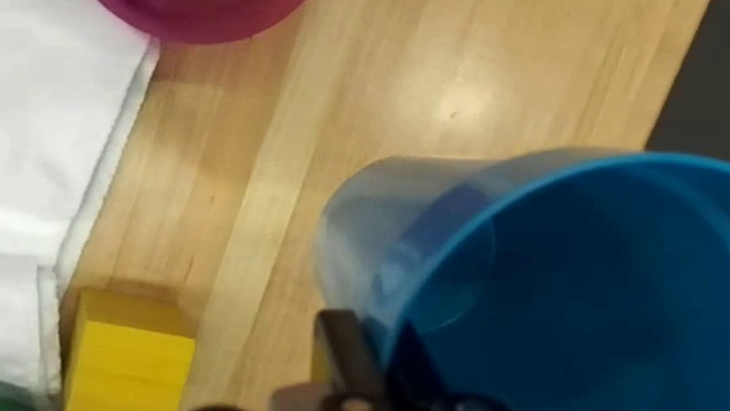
Estimate the camera's range to the spot at [123, 155]. (in centimetres) Number only.
=> 38.8
Find the distance between the spot at [410, 391] and the spot at [519, 384]. (in centimetres) Number only.
=> 9.3
Depth-wise, the spot at [410, 391] or the spot at [11, 279]: which comes first?
=> spot at [410, 391]
The spot at [527, 147] and the spot at [519, 384]: which one is nearer to the camera?
=> spot at [519, 384]
How far away from the viewer does the spot at [256, 404] sit? (in centimetres) Number only.
=> 44.1
If I drew a straight line from the spot at [527, 147] to the spot at [123, 155], how long would it be? (in centimetres) Number only.
=> 20.5
